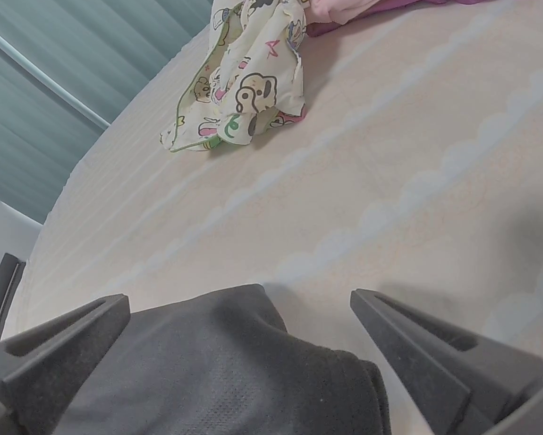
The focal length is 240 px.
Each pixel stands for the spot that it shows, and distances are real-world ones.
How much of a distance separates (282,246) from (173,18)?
1.505 meters

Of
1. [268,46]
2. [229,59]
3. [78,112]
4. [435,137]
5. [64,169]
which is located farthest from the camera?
[64,169]

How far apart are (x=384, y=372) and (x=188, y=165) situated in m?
0.277

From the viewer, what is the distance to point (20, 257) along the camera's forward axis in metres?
1.591

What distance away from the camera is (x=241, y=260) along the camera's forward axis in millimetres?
175

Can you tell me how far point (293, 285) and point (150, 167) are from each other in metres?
0.328

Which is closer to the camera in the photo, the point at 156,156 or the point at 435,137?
the point at 435,137

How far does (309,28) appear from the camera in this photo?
0.826 ft

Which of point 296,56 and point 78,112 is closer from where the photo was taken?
point 296,56

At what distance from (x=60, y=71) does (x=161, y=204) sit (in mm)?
1620

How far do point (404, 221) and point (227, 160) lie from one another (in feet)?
0.570

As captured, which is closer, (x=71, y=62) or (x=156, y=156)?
(x=156, y=156)

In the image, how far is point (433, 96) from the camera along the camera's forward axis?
139 millimetres

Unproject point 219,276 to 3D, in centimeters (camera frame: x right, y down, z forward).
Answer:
(-3.7, 4.5, 18.0)

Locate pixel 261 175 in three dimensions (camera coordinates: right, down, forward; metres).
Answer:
(-0.008, -0.035, 0.203)

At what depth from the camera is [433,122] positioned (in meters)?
0.134

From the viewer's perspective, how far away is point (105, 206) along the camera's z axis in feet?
1.392

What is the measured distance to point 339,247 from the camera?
14.0cm

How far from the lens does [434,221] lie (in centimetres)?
11.5

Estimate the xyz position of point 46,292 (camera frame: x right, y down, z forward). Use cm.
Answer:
(-52.9, 20.8, 43.8)

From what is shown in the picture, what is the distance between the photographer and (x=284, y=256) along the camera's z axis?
0.517ft

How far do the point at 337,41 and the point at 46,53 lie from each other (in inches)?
68.91

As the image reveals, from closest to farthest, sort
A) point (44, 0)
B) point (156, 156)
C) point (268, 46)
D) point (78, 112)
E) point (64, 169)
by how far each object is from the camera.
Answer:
point (268, 46) → point (156, 156) → point (44, 0) → point (78, 112) → point (64, 169)
